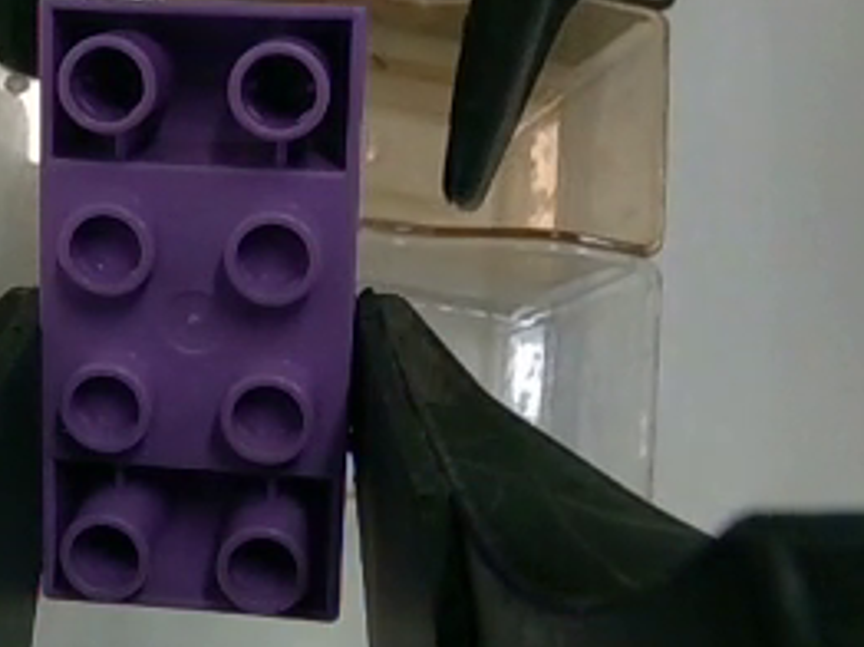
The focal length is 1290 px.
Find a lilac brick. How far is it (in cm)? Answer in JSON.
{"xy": [199, 123], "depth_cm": 13.0}
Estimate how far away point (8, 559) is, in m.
0.116
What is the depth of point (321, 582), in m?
0.131
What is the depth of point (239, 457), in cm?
12.8
